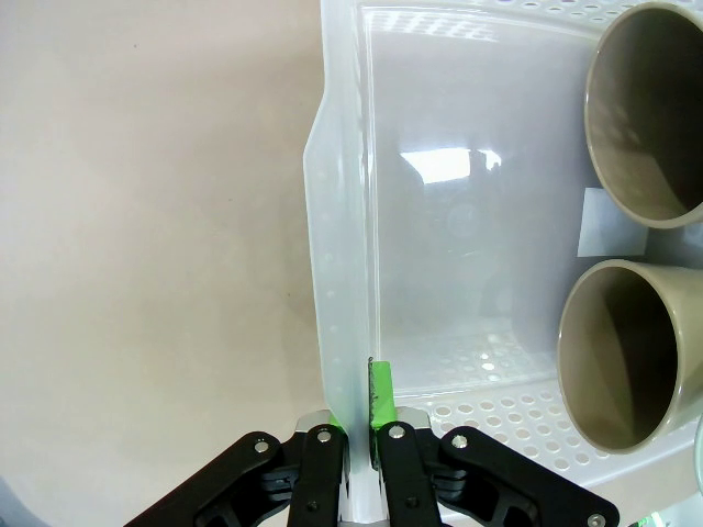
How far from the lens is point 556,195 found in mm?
171

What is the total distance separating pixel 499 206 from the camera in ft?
0.574

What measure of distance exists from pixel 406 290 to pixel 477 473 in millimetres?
113

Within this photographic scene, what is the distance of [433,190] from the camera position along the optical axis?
17.3cm

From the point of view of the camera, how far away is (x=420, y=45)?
147 mm

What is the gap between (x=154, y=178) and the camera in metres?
0.171

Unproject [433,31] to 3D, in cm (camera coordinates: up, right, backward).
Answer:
(10.0, 3.4, -14.4)

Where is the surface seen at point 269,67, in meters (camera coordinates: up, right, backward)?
(0.086, -0.035, -0.153)

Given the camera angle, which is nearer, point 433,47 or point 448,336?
point 433,47

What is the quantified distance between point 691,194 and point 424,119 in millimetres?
147

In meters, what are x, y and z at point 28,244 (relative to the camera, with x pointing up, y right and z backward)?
(0.015, -0.193, -0.183)

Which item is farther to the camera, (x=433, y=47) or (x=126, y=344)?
(x=126, y=344)

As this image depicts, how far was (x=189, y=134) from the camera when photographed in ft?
0.537

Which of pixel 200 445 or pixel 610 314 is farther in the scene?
pixel 200 445

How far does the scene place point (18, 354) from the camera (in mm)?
212

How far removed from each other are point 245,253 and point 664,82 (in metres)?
0.222

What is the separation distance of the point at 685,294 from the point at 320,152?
14.5 cm

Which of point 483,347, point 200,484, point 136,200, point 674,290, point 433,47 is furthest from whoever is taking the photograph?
point 483,347

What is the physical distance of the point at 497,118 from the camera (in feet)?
0.520

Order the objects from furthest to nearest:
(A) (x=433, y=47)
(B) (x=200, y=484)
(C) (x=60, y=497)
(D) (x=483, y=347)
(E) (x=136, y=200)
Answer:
(C) (x=60, y=497) > (D) (x=483, y=347) > (E) (x=136, y=200) > (A) (x=433, y=47) > (B) (x=200, y=484)

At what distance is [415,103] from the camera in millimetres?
157

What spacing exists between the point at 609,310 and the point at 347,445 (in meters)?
0.159
